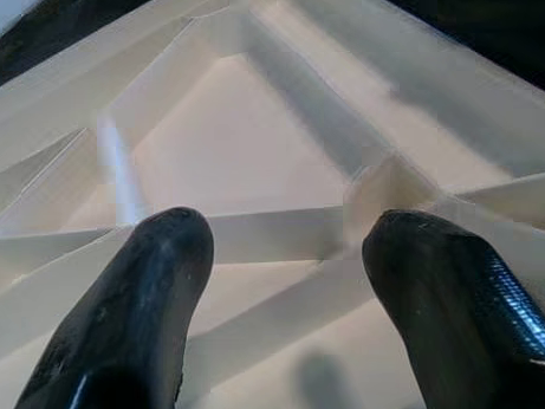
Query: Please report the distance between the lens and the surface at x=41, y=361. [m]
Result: It's roughly 0.063 meters from the lens.
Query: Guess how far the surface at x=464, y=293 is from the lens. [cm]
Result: The depth is 6.8 centimeters.
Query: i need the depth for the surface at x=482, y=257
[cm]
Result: The camera is 7.1 centimeters from the surface at x=482, y=257.
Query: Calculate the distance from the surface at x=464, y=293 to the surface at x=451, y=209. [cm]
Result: That's roughly 6.8 centimeters.
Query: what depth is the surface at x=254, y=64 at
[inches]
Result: 9.9 inches, roughly.
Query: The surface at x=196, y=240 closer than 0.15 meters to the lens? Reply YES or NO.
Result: YES
